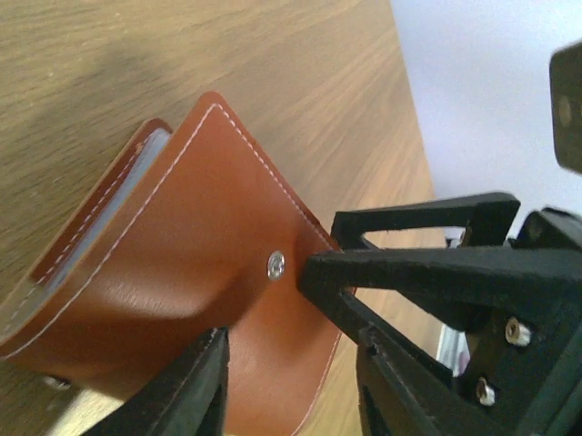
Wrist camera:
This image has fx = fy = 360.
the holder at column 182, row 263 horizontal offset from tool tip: 27 mm left
